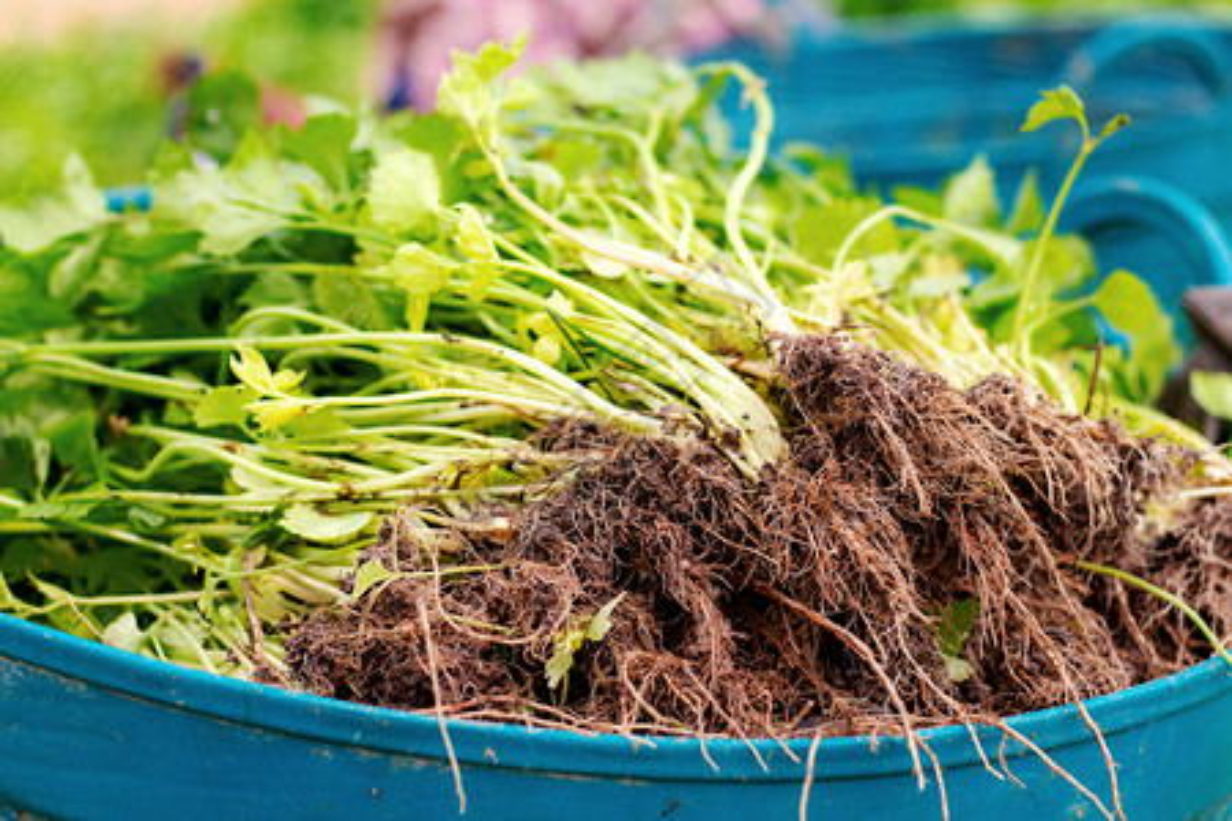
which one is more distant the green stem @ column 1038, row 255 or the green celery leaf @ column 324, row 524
the green stem
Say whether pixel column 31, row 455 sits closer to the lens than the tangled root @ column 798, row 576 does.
no
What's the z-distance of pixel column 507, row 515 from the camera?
71.9 centimetres
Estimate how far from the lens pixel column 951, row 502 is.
71.1 centimetres
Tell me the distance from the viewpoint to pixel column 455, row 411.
76.1 centimetres
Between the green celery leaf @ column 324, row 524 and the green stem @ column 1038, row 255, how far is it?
34.7 centimetres
